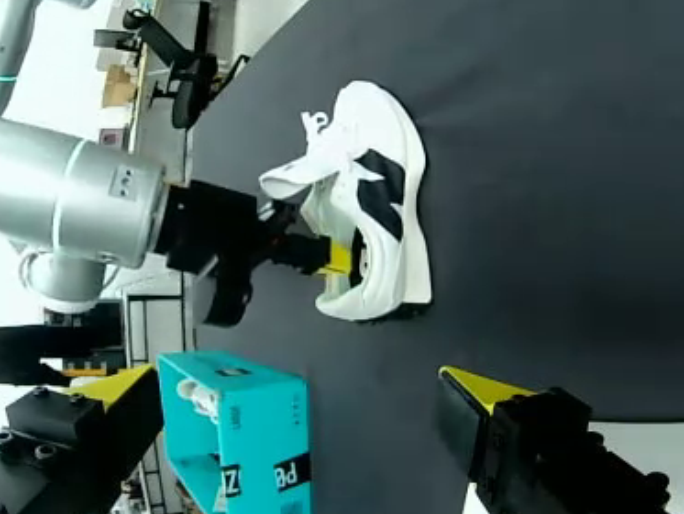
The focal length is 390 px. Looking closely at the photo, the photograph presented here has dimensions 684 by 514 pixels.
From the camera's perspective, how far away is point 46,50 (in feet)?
8.153

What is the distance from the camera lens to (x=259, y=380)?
0.594 meters

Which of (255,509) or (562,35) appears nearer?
(562,35)

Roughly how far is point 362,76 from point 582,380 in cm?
46.8

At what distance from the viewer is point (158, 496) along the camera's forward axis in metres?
2.931

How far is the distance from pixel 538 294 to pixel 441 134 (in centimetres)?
20.3

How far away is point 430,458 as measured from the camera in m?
0.408

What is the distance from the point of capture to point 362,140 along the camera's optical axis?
1.382 feet

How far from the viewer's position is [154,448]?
117.64 inches

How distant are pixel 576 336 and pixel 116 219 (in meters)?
0.388

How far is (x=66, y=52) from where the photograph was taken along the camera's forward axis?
2.626 m

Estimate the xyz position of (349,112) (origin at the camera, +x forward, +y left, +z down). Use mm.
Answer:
(445, -11, -173)

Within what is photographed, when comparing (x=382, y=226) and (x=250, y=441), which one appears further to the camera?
(x=250, y=441)

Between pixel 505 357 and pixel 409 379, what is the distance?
0.130 metres

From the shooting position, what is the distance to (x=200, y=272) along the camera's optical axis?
1.008ft

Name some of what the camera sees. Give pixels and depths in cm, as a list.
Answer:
- shoe [380,191]: 40.6 cm
- teal box [239,441]: 51.9 cm

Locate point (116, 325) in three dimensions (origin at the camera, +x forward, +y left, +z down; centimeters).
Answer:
(244.5, 161.7, 53.1)

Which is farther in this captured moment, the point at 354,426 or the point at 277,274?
the point at 277,274
